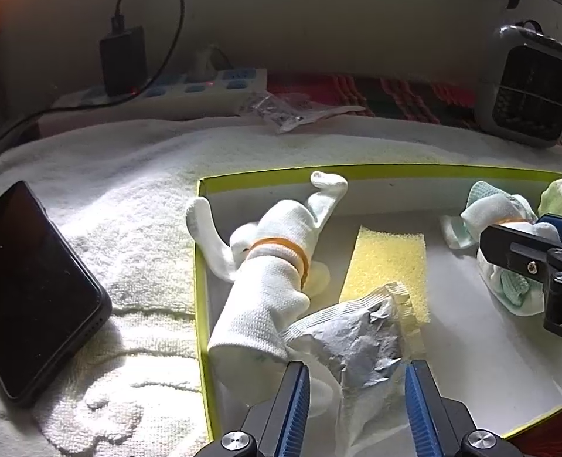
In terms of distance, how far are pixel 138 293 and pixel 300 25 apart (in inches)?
14.82

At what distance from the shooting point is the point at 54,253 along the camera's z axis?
173 mm

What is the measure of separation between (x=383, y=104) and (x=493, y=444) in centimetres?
37.7

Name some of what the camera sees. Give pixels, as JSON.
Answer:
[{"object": "crumpled clear plastic pouch", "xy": [361, 342]}]

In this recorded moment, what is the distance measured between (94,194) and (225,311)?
16.6 cm

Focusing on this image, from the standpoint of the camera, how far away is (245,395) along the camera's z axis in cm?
12.2

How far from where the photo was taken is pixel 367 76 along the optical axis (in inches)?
17.61

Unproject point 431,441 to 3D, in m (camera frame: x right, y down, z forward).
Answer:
(0.034, 0.050, 0.069)

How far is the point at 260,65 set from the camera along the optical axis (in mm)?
434

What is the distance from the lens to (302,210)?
0.168 meters

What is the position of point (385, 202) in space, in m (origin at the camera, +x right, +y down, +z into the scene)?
(0.061, -0.016, 0.207)

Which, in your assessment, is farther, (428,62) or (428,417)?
(428,62)

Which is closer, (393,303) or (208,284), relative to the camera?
(393,303)

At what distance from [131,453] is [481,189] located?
0.706 feet

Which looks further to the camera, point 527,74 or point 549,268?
point 527,74

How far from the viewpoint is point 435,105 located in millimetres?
396

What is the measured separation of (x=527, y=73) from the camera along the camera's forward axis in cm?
28.7

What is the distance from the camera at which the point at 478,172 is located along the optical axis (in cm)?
20.5
